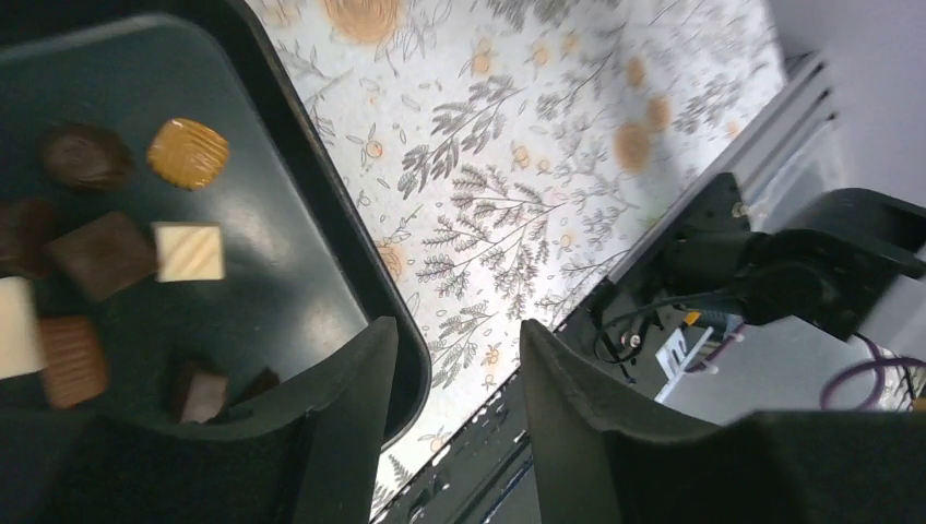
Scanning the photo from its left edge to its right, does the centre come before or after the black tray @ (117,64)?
after

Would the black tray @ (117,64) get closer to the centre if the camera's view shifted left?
yes

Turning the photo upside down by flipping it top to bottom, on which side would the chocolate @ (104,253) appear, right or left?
left

